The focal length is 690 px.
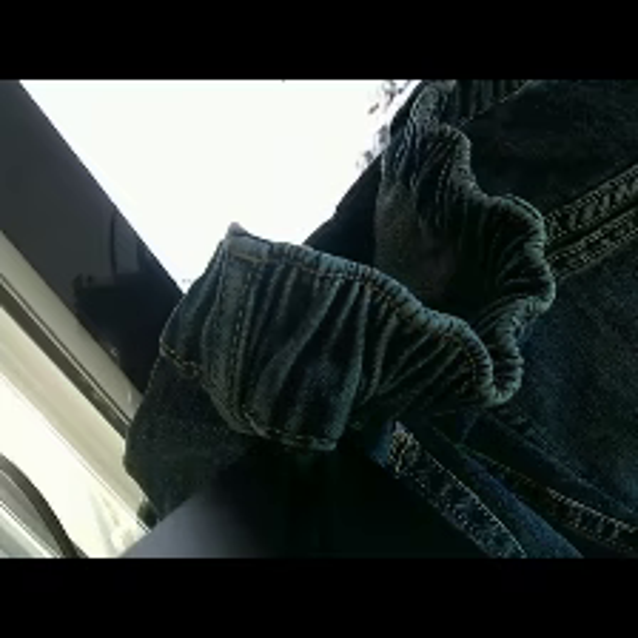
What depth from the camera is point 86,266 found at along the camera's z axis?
0.269 meters

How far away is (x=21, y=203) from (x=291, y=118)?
0.109 meters

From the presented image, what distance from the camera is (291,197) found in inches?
10.86

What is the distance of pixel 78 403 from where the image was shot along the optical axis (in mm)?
281

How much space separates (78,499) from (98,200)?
126 millimetres

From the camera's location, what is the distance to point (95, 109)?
0.257 m

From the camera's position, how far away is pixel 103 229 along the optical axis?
0.267m

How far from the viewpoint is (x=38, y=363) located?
275 millimetres

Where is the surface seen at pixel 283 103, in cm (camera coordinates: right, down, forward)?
(-0.6, -8.9, 26.8)

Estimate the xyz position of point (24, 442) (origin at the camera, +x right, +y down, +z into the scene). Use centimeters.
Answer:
(-11.3, 4.7, 28.2)

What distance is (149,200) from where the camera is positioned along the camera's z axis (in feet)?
0.878

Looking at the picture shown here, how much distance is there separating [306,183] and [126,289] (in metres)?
0.083

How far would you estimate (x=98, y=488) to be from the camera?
29.1 centimetres

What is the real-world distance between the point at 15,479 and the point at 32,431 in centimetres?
2.0

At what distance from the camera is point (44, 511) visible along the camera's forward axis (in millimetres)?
282

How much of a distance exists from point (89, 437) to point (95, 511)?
0.034 m

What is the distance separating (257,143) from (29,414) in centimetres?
14.3

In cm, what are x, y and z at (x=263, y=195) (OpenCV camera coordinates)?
(-1.4, -5.4, 27.4)
